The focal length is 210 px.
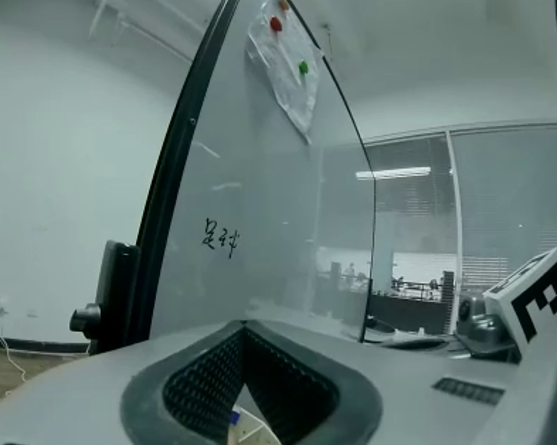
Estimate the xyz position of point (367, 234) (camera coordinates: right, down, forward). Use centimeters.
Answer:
(43.9, 6.0, 103.3)

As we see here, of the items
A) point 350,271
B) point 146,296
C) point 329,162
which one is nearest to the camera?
point 146,296

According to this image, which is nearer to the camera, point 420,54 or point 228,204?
point 228,204

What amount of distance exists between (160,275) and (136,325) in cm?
4.1

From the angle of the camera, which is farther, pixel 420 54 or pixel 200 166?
pixel 420 54

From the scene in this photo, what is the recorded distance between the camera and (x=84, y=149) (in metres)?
1.313

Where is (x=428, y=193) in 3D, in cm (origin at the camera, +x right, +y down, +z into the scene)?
(146.4, -27.1, 190.0)

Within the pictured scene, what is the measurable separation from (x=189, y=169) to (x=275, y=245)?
0.159 metres

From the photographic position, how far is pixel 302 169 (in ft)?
1.170

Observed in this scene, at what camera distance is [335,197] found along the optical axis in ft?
1.732

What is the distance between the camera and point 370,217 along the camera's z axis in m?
1.098

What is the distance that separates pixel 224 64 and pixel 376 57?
9.973 ft

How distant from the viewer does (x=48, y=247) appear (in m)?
1.112

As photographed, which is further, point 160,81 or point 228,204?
point 160,81

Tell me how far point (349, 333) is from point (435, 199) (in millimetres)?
1761

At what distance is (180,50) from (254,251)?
287.8 centimetres

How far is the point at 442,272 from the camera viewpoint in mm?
1741

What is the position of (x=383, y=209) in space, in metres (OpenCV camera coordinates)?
(1.056, -0.131, 2.084)

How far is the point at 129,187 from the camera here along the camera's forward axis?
1687 mm

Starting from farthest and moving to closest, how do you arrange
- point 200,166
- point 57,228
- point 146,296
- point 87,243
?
point 87,243 → point 57,228 → point 200,166 → point 146,296

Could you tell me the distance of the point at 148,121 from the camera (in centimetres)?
178.7

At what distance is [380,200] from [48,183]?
2991 mm

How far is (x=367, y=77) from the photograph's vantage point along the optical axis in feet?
7.344
